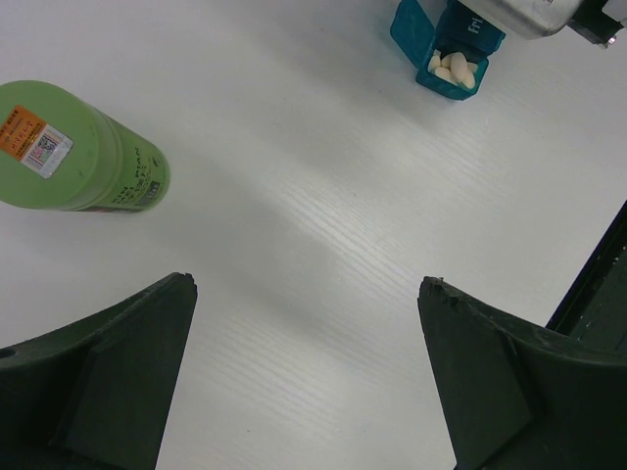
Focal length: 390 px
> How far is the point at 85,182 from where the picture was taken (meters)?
0.149 meters
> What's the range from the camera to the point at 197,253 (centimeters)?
25.6 centimeters
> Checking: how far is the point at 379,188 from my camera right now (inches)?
10.5 inches
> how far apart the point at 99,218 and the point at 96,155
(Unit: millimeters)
115 millimeters
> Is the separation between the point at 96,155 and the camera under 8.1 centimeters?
No
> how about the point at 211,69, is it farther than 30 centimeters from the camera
No
